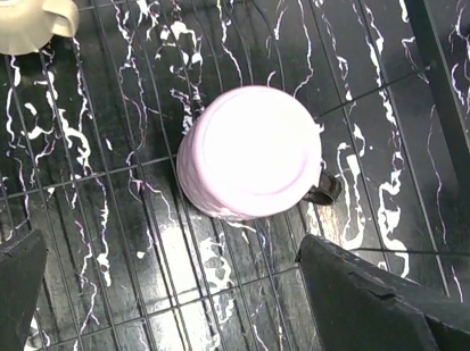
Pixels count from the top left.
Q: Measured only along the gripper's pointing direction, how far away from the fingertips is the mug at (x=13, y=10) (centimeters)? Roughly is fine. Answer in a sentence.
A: For the fingertips to be even with the mug at (x=13, y=10), the arm must advance 19 cm.
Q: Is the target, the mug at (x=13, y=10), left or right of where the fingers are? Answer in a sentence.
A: To bring the tool in line with the mug at (x=13, y=10), nudge it left.
